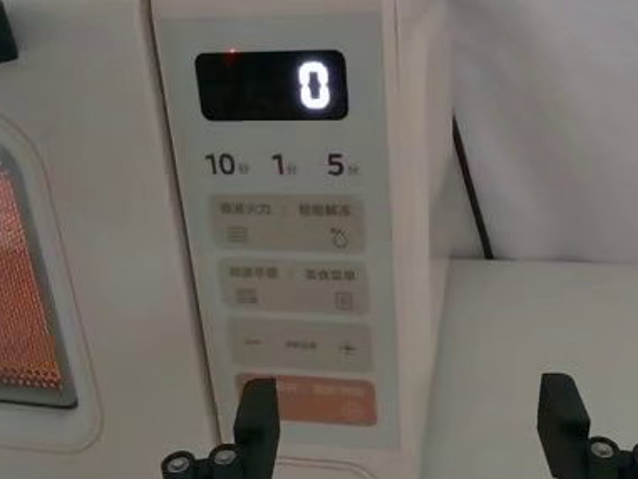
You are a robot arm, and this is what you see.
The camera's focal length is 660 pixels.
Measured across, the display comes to 0.023 metres.
